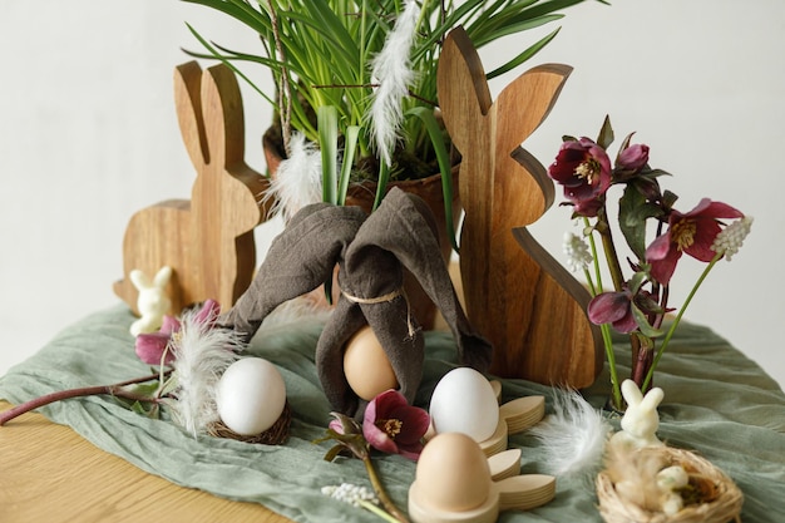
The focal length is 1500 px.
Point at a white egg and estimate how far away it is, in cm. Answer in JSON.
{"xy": [251, 395], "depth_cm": 101.3}
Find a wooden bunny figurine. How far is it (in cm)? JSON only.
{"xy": [500, 218], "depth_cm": 107.7}
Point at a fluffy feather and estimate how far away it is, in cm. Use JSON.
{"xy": [200, 370], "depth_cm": 104.4}
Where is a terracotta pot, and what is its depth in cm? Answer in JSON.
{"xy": [368, 201], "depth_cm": 111.0}
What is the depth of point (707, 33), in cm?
147.3
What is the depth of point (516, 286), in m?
1.086
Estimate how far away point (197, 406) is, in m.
1.034
